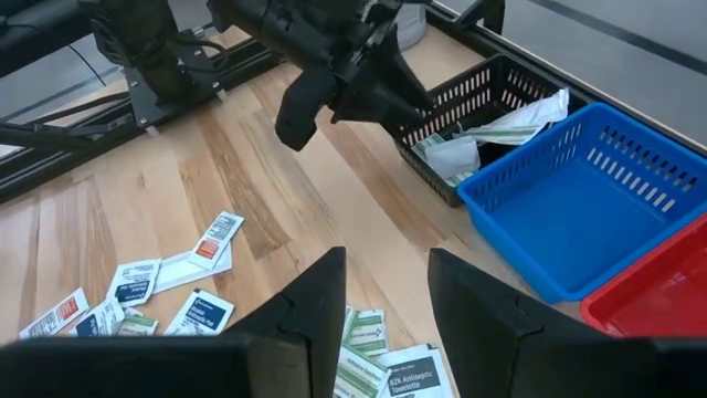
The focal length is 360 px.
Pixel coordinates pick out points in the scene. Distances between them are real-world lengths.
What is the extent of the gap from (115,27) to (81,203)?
0.713 feet

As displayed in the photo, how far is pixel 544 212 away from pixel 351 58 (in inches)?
8.32

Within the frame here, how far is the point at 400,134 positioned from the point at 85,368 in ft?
1.133

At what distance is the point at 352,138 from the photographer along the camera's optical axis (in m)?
0.415

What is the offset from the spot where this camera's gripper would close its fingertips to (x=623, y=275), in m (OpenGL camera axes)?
(0.156, -0.029, -0.110)

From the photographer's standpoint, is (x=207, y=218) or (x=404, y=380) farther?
(x=207, y=218)

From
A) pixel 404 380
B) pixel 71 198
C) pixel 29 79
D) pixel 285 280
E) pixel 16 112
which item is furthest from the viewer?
pixel 29 79

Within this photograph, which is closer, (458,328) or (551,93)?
(458,328)

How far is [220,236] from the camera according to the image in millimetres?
369

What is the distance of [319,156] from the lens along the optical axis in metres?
0.409

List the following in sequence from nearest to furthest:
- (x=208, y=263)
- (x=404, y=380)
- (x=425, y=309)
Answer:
(x=404, y=380) → (x=425, y=309) → (x=208, y=263)

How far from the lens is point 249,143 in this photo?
17.58 inches

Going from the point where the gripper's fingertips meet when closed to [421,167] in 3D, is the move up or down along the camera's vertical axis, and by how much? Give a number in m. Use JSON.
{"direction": "up", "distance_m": 0.047}

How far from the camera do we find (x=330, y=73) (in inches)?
10.33

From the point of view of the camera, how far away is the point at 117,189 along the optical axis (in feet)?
1.458

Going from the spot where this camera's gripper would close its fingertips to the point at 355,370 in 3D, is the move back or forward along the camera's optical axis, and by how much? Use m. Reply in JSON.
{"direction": "forward", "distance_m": 0.160}

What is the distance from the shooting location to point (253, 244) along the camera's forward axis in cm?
35.7

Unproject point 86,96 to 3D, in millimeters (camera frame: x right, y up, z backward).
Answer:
(-437, 167, -577)

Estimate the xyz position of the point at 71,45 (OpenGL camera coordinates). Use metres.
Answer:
(-0.557, 0.301, -0.696)

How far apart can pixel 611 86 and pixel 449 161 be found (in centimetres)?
166.7

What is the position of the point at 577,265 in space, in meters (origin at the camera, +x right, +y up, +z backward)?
(0.177, -0.053, -0.281)

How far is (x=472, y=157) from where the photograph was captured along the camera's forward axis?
0.327m

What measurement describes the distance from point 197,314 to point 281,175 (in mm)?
166

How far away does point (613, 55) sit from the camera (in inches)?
65.05

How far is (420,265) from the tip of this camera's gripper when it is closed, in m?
0.210

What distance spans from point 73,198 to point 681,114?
192.2 cm
